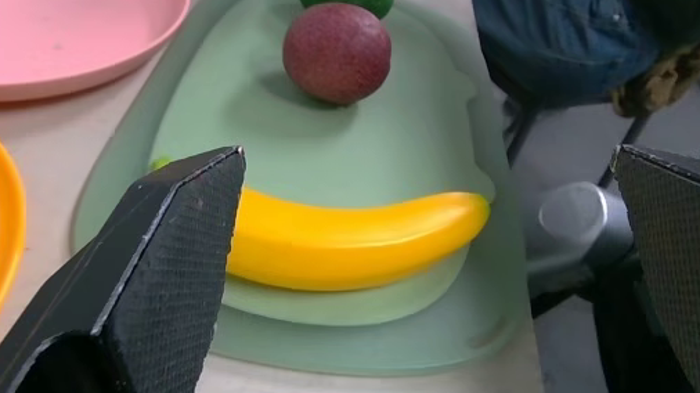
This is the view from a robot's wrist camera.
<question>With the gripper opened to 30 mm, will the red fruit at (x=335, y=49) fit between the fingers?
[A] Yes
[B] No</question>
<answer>B</answer>
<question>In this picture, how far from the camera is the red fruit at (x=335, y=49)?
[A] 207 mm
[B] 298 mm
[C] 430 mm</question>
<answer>B</answer>
